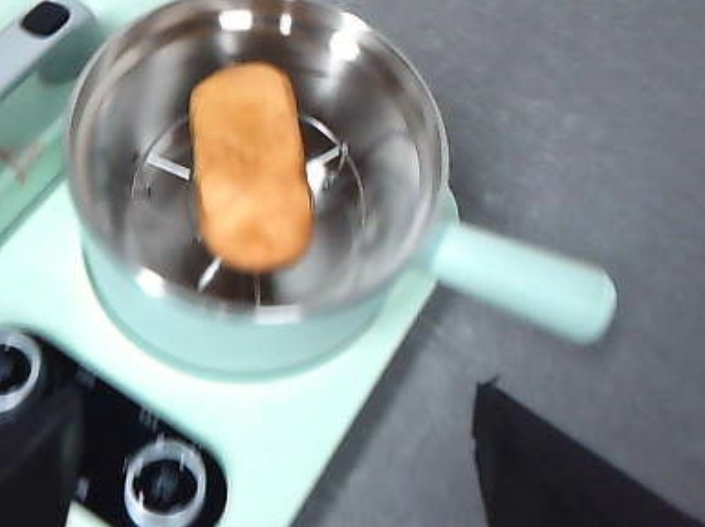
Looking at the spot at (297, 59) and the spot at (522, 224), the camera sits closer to the spot at (297, 59).
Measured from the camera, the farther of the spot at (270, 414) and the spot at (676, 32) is the spot at (676, 32).
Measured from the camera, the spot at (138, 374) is 365 millimeters away.
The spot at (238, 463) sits 359 millimeters from the camera.
